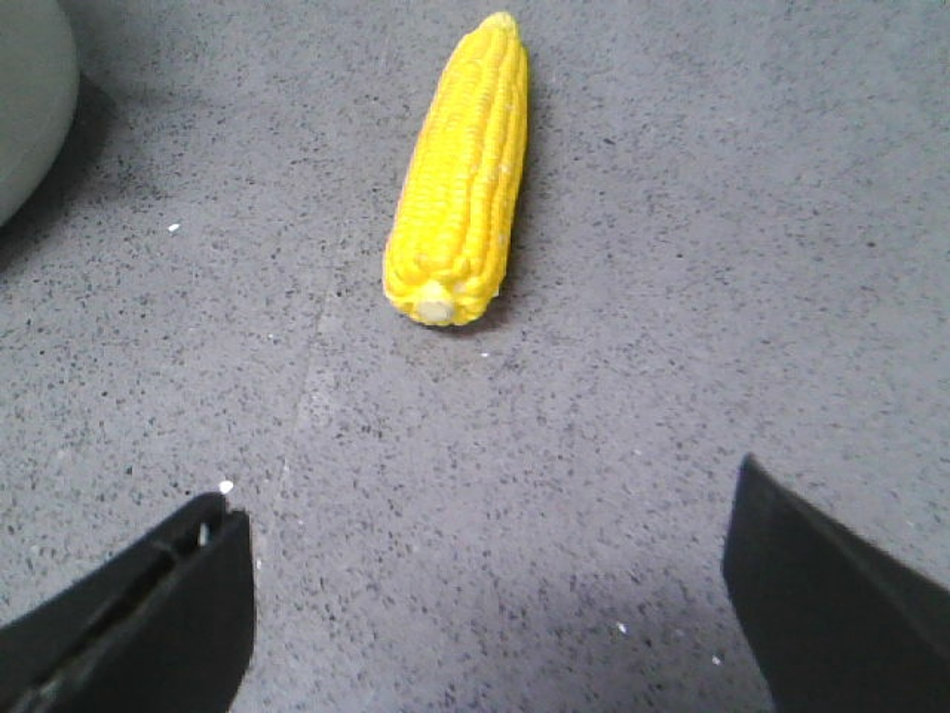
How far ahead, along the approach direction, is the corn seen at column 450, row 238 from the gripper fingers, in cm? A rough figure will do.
17
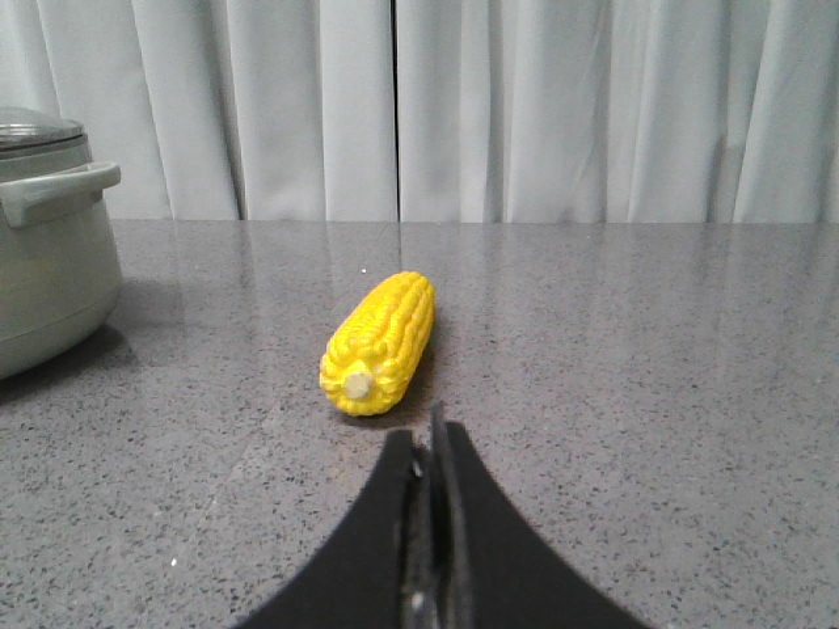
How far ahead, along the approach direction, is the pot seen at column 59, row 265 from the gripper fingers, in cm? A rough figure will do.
27
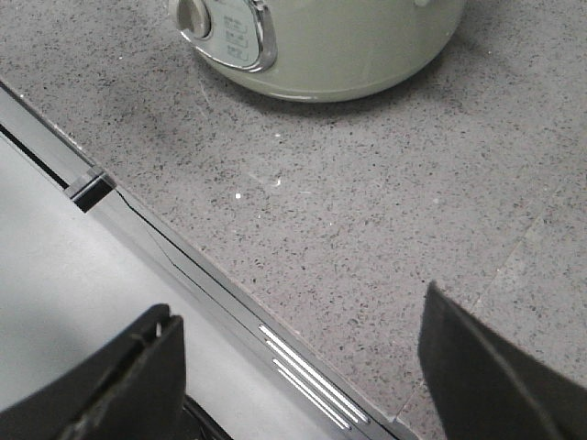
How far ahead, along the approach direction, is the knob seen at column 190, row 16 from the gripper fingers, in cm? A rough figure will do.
23
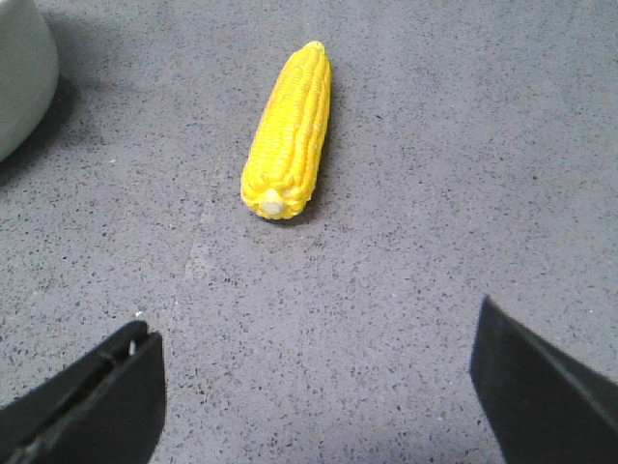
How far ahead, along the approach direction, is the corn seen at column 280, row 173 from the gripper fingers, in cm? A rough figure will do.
19
